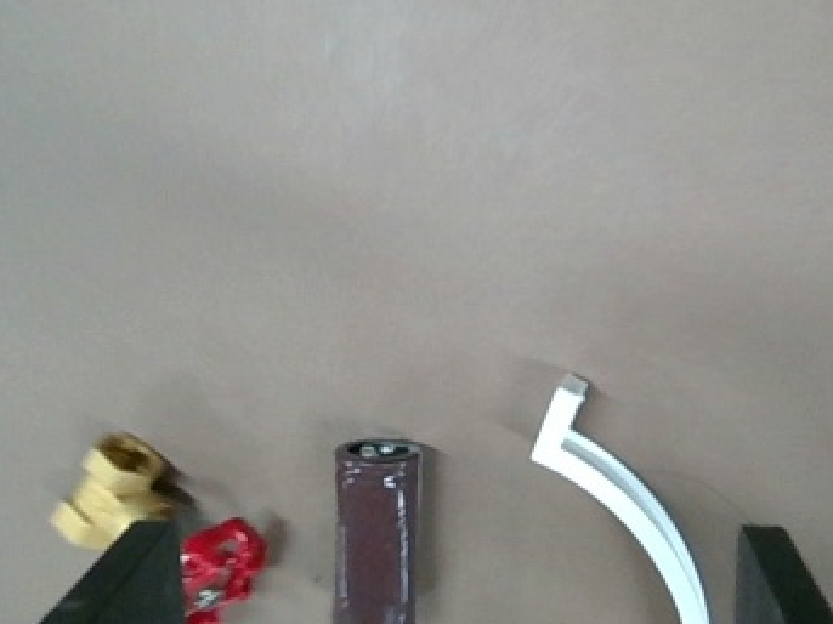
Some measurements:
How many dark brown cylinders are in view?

Just one

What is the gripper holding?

The gripper isn't holding anything; its black fingers are wide apart.

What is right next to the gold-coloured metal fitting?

A shiny red piece is next to the gold-coloured fitting.

Operator check: the dark brown cylindrical capacitor near (377, 535) left or right of TCP?

left

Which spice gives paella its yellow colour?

Saffron

